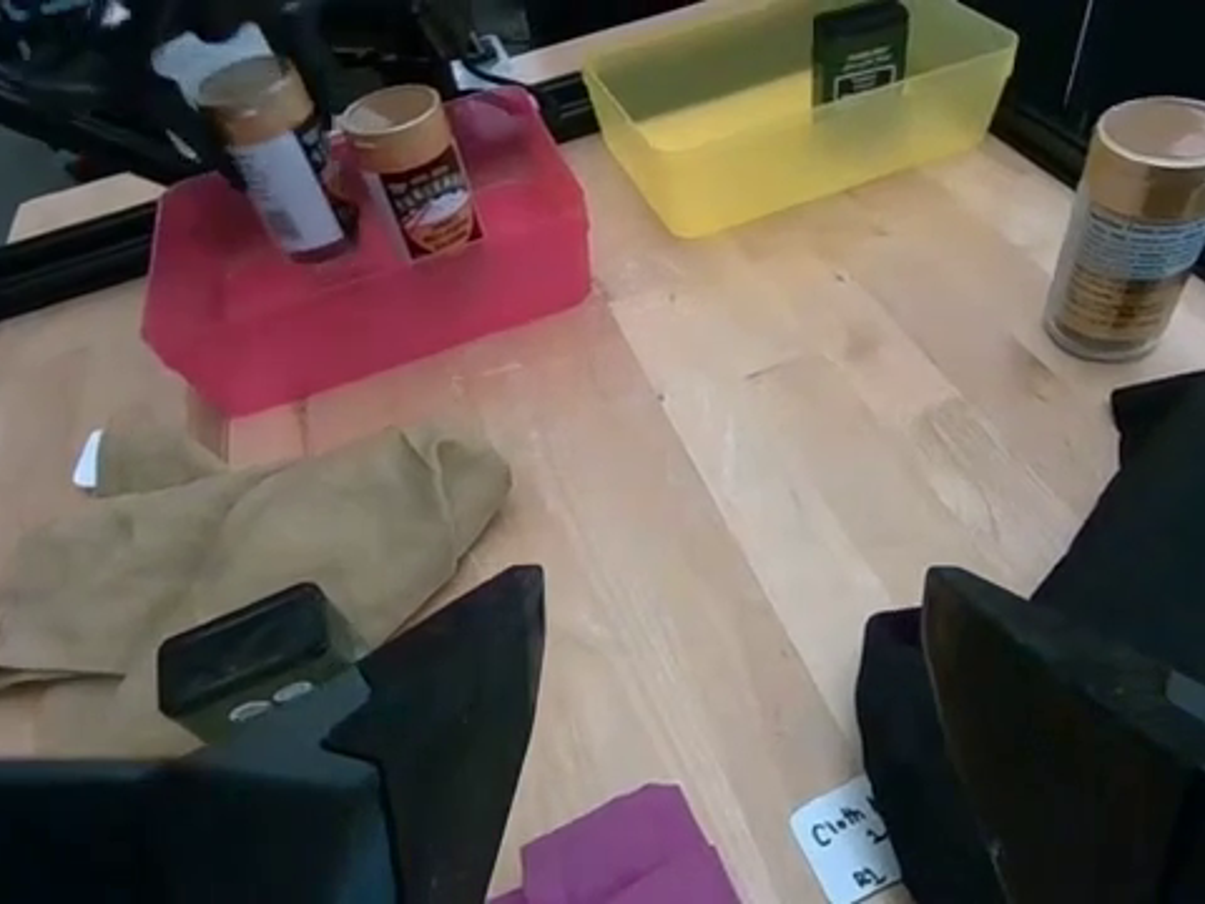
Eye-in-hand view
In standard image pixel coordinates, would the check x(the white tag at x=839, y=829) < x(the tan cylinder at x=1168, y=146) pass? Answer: yes
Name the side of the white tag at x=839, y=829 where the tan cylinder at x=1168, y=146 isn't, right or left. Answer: left
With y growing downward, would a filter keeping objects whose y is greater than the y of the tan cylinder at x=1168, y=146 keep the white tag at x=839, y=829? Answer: yes
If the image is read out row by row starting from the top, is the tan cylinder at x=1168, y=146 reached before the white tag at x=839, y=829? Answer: yes
